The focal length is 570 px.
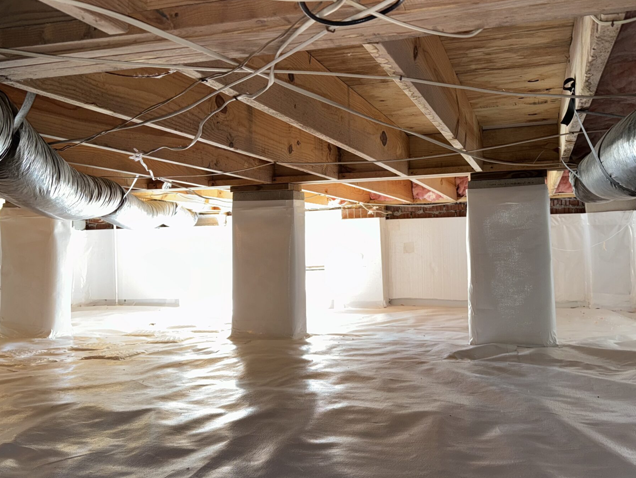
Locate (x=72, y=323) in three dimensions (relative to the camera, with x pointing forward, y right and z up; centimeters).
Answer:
(588, -243, -83)

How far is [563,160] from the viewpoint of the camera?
2959 millimetres

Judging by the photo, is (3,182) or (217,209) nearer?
(3,182)

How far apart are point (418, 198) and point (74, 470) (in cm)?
456

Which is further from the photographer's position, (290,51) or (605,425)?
(605,425)

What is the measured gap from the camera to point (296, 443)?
2.15 metres

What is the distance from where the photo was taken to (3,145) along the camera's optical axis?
1.53 metres

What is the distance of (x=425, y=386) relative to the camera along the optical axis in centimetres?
290

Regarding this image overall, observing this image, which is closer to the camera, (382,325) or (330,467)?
(330,467)

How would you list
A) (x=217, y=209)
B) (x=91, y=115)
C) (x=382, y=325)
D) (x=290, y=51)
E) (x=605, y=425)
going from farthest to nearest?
(x=217, y=209) > (x=382, y=325) > (x=91, y=115) > (x=605, y=425) > (x=290, y=51)

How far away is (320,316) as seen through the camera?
598cm

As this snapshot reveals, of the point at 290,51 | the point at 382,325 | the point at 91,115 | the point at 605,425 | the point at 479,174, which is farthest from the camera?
the point at 382,325

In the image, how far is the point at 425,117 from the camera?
3.01 meters

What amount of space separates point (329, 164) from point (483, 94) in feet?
4.65

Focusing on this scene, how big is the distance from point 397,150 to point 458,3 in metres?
2.42

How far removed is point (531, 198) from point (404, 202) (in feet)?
7.83

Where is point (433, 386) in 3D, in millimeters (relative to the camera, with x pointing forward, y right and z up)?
(2895, 585, -739)

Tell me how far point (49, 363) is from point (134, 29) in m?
3.08

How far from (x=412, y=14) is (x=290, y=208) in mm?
3241

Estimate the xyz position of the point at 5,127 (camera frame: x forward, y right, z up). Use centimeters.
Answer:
(151, -80, 29)

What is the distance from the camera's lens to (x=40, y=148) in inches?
81.9

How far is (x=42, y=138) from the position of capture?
7.91 ft

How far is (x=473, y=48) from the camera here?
2089mm
